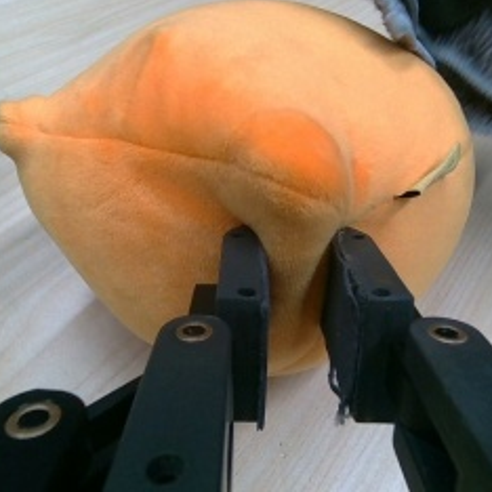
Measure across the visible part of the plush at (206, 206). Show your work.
Real size ≈ 11.5 cm
Edge pixels: (83, 276), (437, 78)
Apparent size = √((437 - 83)² + (276 - 78)²) = 406 px
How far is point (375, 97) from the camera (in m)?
0.111
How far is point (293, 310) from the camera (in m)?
0.101
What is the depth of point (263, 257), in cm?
9.3
